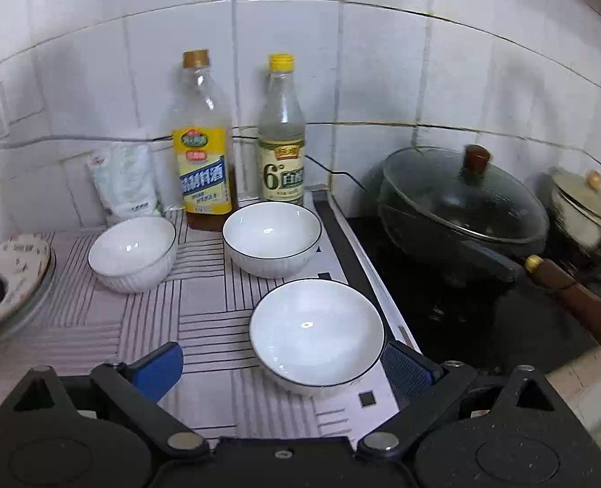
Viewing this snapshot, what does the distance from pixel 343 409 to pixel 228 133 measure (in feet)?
1.22

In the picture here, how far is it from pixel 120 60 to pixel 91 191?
23.8 cm

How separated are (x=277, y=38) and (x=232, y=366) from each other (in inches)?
17.37

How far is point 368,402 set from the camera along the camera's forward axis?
0.31 metres

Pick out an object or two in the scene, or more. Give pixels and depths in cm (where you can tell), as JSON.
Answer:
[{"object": "black lidded wok", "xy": [462, 203], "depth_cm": 41.4}, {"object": "small pot", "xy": [586, 212]}]

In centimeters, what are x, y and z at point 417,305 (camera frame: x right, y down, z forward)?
(16.9, 8.7, 45.2)

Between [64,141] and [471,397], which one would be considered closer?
[471,397]

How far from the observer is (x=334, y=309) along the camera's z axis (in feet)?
1.15

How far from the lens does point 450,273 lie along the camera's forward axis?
15.74 inches

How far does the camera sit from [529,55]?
477 mm

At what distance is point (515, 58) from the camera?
1.580ft

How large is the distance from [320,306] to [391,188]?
19.8 cm

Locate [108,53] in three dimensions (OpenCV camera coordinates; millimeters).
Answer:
(-270, -283, 362)

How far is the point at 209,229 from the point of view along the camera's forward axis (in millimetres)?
505

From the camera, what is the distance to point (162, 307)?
1.272 ft

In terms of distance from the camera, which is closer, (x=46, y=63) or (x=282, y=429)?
(x=282, y=429)

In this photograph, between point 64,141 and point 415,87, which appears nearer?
point 64,141

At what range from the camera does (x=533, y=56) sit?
0.48 metres
